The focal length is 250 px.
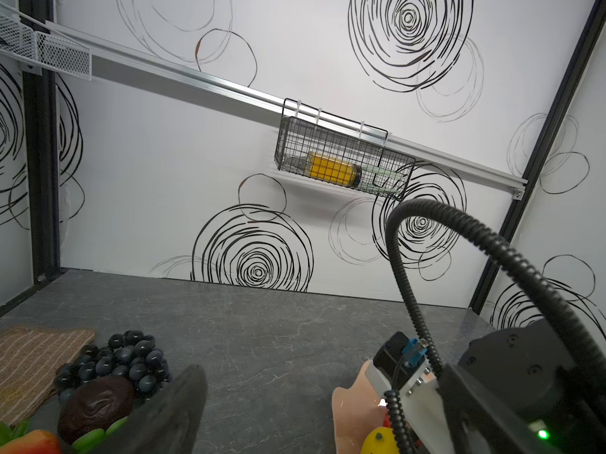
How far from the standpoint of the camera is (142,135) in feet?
1.936

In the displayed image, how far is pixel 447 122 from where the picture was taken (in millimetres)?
670

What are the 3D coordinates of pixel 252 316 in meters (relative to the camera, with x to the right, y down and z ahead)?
(-0.104, 0.178, 0.546)

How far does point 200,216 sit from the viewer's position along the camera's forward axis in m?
0.650

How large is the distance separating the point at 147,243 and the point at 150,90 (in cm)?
32.0

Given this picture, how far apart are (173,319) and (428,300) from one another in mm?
749

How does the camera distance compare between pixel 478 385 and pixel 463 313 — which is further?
pixel 463 313

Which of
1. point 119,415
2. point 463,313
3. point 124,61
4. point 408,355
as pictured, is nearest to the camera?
point 408,355

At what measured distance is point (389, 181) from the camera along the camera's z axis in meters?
0.498

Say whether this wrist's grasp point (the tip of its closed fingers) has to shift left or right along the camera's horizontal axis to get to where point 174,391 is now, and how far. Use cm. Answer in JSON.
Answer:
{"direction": "left", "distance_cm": 4.6}

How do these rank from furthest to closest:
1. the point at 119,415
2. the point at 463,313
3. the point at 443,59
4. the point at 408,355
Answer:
1. the point at 463,313
2. the point at 443,59
3. the point at 119,415
4. the point at 408,355

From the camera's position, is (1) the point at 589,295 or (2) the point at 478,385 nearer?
(2) the point at 478,385

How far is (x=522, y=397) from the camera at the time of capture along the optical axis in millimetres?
107

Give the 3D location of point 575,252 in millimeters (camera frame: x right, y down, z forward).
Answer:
(729, 62, 611)

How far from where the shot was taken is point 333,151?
0.623 meters

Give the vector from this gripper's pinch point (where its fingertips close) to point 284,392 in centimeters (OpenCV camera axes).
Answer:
(-3.4, 18.5, 29.7)

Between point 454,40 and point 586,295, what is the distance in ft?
2.269

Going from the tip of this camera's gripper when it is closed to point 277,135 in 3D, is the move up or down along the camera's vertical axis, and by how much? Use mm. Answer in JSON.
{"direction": "up", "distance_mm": 260}

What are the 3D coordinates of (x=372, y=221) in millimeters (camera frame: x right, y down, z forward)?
(206, -14, 727)

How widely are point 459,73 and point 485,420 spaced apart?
0.808 m

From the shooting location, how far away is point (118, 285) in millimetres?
555

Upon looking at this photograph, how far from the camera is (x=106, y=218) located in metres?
0.617

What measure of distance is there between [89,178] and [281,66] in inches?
18.87

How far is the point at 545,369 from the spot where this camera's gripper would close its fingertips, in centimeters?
10.9

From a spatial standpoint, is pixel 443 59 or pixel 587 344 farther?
pixel 443 59

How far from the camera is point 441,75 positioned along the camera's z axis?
0.637m

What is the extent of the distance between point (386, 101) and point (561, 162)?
0.560 metres
